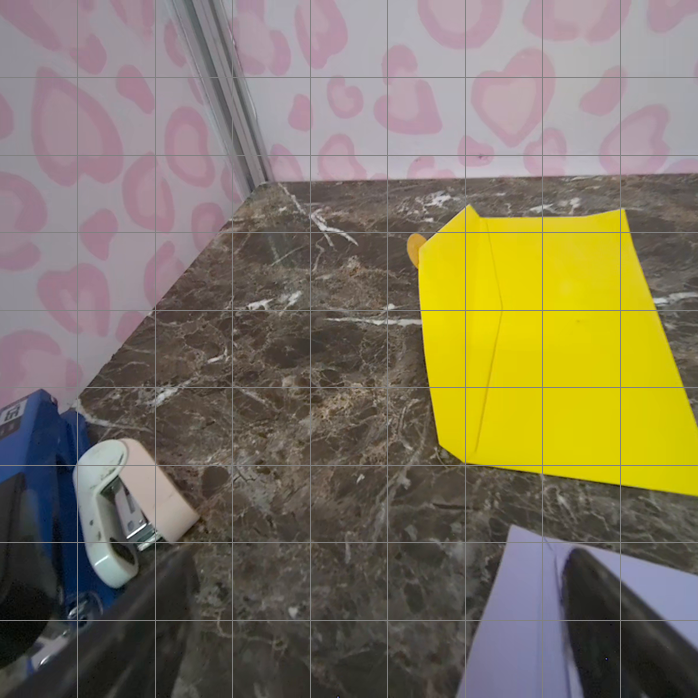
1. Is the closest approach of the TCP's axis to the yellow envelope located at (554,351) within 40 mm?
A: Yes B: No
B
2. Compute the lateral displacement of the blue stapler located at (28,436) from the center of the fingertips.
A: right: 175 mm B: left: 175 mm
B
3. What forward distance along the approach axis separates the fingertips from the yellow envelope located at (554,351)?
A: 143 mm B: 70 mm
A
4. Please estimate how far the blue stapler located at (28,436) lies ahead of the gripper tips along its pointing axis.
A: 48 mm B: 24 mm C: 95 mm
C
